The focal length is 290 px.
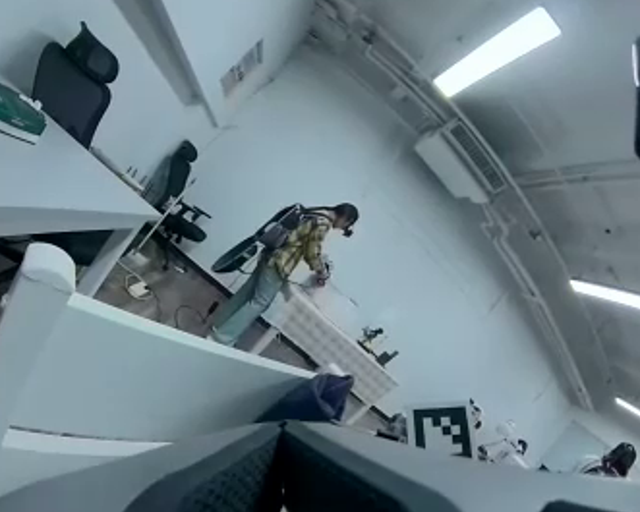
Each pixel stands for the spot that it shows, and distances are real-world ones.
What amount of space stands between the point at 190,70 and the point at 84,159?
4.951 feet

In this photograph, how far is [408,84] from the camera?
2677mm

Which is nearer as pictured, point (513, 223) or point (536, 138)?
point (536, 138)

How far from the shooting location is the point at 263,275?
6.272 feet

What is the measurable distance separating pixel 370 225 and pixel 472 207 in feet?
4.642

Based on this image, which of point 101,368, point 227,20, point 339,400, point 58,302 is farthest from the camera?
point 227,20

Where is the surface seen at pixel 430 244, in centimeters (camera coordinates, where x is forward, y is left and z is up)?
(346.6, -132.3, 15.2)

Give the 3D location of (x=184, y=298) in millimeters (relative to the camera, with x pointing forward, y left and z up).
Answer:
(2175, 1091, -334)

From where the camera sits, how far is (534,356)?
13.306 ft

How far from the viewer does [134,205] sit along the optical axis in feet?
2.109

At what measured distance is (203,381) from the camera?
0.610 feet

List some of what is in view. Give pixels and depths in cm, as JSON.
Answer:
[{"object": "cloth", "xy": [314, 397], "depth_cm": 25.3}]

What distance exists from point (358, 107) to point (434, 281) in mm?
2210

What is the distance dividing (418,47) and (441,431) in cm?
308.3

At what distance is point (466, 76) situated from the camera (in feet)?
6.275

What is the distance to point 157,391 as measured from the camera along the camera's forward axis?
16.0 cm

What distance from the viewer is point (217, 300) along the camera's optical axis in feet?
8.926

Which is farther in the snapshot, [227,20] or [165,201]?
[165,201]
